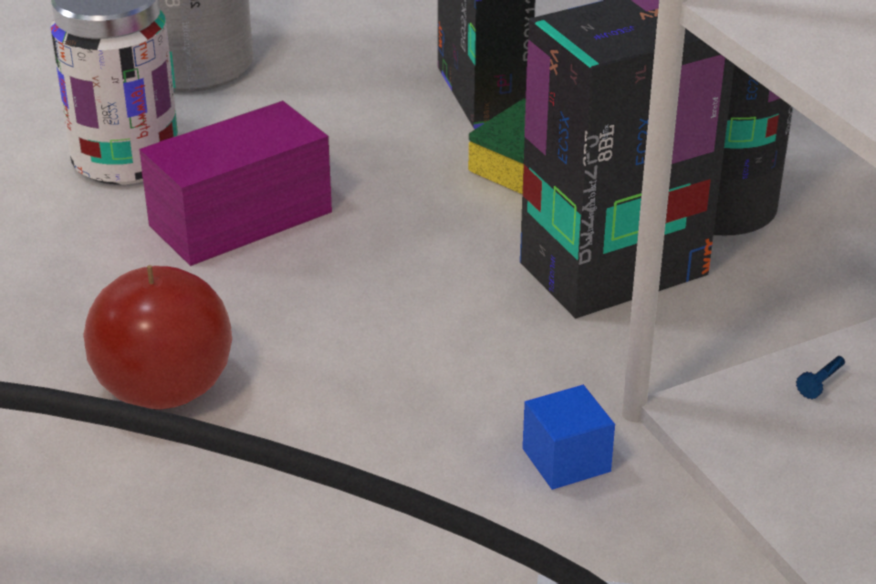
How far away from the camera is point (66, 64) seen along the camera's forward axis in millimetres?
984

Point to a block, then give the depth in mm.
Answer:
(568, 436), 789 mm

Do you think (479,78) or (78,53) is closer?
(78,53)

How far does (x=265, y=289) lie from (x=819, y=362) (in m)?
0.314

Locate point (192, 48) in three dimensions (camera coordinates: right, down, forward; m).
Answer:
(-0.167, -0.165, 1.103)

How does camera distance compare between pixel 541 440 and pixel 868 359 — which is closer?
pixel 541 440

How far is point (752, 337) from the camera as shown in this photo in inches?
35.69

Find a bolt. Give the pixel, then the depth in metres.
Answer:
(815,380), 0.839 metres

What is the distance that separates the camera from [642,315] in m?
0.807

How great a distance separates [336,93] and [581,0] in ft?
0.758

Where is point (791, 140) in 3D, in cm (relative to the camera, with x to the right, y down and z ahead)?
(23.4, -10.1, 107.8)

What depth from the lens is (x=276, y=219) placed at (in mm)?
983

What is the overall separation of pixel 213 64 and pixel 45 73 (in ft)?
0.422

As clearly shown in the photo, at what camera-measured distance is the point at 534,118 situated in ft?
2.937

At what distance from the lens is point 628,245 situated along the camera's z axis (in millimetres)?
907

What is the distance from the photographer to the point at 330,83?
1.139 m

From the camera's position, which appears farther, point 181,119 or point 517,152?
point 181,119

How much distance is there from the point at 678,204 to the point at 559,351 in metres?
0.106

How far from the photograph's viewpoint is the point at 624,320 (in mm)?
918
